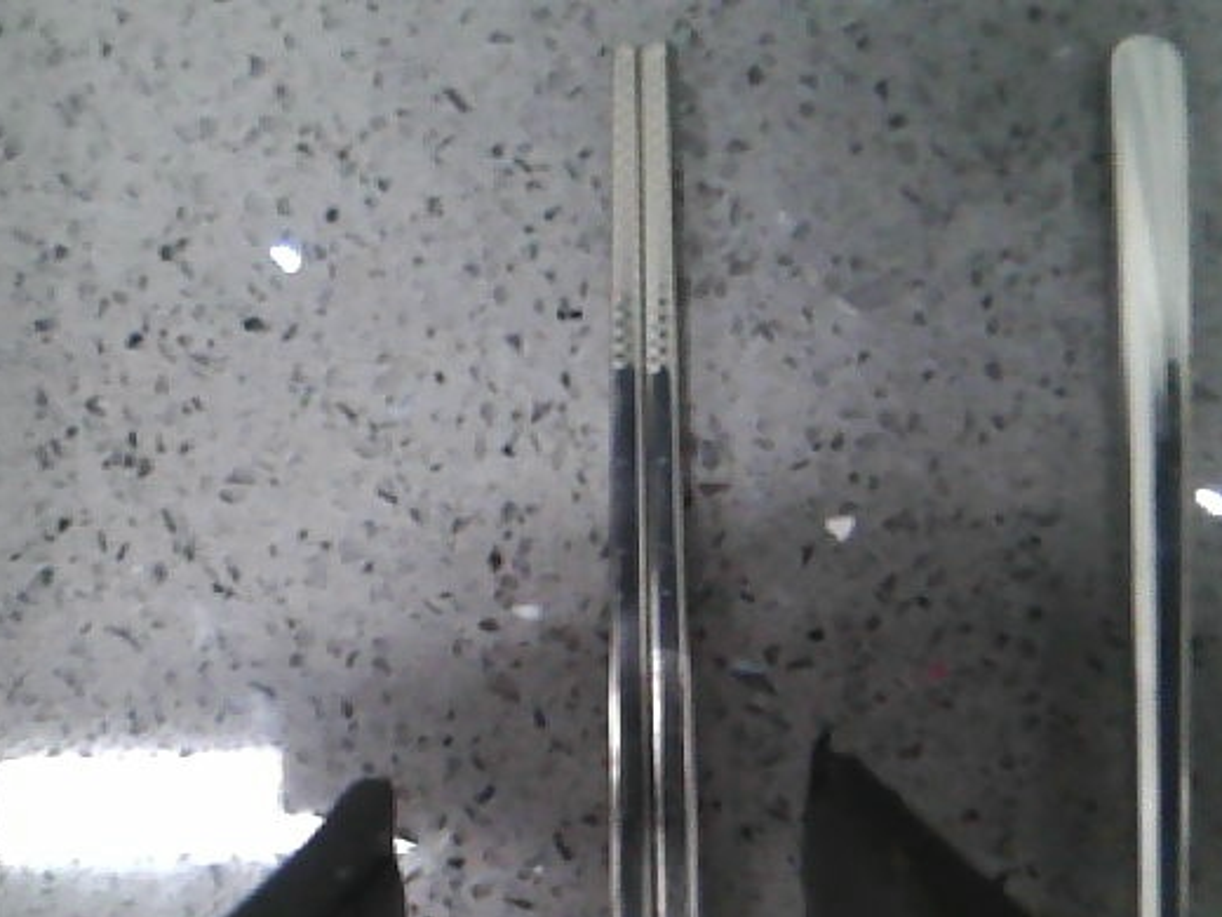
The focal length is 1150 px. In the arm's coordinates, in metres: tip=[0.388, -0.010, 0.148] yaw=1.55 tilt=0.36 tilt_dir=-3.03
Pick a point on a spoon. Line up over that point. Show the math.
Spoon: at (1155, 469)
Where the gripper would land: (622, 785)
Error right in the picture ≈ 0.065 m
Error up in the picture ≈ 0.038 m
Picture right, in the arm's axes = (cos(yaw), sin(yaw)) = (cos(1.55), sin(1.55)) = (0.021, 1.000)
Picture up, in the arm's axes = (-sin(yaw), cos(yaw)) = (-1.000, 0.021)
Move = error right × picture right + error up × picture up = 0.065 × (0.021, 1.000) + 0.038 × (-1.000, 0.021) = (-0.037, 0.066) m
New position = tip + move = (0.388, -0.010) + (-0.037, 0.066) = (0.351, 0.056) m
Distance to move = √((-0.037)² + 0.066²) = 0.076 m
Lined up to begin with (within 0.02 m)? 0.076 ≥ 0.02, so no
